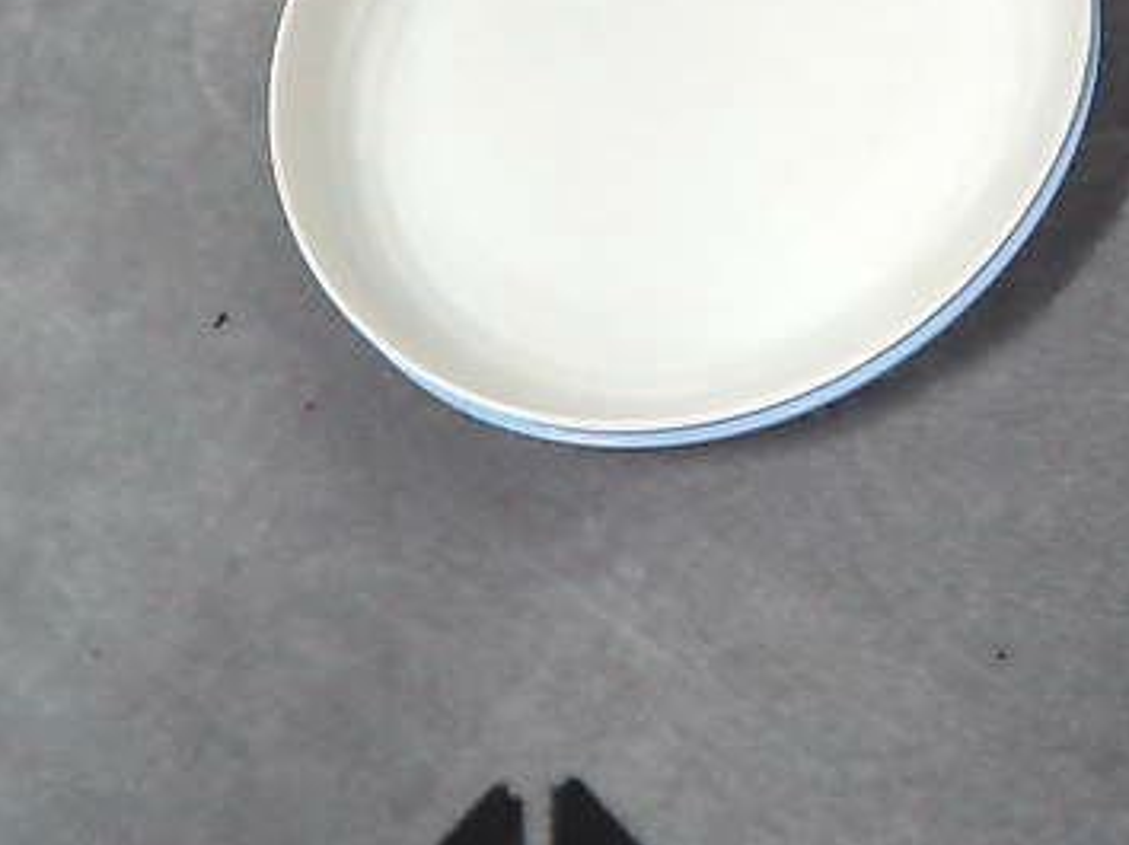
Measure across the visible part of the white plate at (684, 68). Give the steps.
True size ≈ 20.4 cm
Opposite edges: (272, 86), (1089, 86)
Apparent size = 1089 − 272 = 817 px
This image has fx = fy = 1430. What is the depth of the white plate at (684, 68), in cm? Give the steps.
Distance from the camera = focal length × true size ÷ apparent size = 1430 × 20.4 ÷ 817 = 35.7 cm
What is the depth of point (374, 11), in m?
0.400
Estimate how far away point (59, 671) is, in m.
0.388
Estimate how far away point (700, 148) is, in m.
0.369
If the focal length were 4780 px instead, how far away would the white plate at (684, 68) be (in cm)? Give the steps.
Distance from the camera = focal length × true size ÷ apparent size = 4780 × 20.4 ÷ 817 = 119.4 cm
